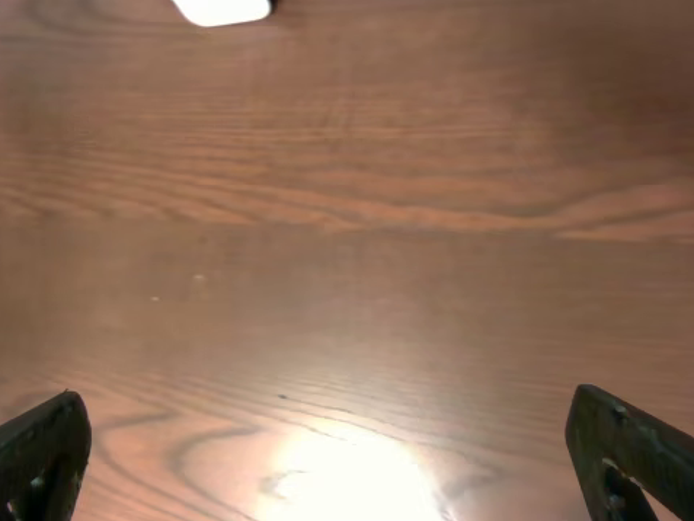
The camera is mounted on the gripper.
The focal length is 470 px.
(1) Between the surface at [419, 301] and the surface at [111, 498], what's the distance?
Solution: approx. 34.8cm
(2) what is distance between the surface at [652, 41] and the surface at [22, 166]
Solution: approx. 61.7cm
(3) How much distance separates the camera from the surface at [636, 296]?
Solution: approx. 34.3cm
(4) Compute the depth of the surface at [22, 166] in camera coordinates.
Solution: approx. 51.3cm
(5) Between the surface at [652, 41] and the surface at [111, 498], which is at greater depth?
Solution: the surface at [111, 498]
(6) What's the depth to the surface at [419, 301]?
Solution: approx. 38.2cm
